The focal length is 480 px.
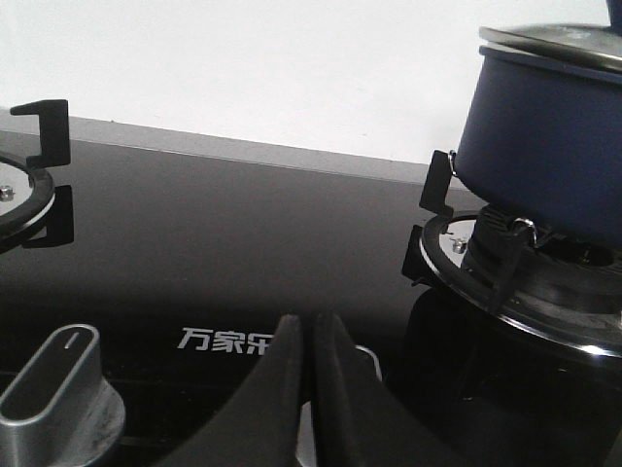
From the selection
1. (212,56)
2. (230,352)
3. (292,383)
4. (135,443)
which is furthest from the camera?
(212,56)

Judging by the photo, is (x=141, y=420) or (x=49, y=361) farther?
(x=141, y=420)

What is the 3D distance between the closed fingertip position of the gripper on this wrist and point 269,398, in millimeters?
40

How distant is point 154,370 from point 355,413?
16.0 cm

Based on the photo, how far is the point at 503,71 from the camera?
0.269 meters

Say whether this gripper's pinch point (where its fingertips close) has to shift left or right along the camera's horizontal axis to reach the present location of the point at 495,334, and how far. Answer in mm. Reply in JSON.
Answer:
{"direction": "right", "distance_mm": 105}

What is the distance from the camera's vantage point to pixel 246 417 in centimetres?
7.2

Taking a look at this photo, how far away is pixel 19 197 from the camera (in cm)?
31.9

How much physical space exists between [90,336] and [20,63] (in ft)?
1.491

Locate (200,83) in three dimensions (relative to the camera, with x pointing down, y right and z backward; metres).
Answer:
(-0.143, -0.121, -0.525)

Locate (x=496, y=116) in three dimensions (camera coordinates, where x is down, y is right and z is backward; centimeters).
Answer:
(-5.7, 10.6, -27.8)

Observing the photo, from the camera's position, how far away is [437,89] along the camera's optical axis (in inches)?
21.52

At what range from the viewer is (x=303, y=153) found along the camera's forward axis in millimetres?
544

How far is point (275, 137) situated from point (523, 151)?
33.8cm

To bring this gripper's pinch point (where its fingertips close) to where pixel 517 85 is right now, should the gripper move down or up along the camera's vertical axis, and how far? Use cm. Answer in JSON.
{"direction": "up", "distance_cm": 10.3}

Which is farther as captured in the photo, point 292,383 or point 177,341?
point 177,341

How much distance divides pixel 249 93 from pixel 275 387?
48.5 cm

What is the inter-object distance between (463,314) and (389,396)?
22.4 centimetres

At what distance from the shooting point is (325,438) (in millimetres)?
86

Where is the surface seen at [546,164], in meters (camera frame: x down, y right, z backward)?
(-0.026, 0.123, -0.254)

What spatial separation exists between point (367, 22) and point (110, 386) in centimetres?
45.2

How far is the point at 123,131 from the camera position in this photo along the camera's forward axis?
0.511 m

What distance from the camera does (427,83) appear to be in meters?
0.543

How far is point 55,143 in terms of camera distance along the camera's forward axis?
0.358 meters

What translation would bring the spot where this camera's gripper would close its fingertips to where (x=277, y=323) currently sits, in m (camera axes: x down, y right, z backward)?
(0.024, -0.018, -0.136)

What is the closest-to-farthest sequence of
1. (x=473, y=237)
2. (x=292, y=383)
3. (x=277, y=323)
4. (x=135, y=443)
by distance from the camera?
(x=292, y=383)
(x=135, y=443)
(x=277, y=323)
(x=473, y=237)
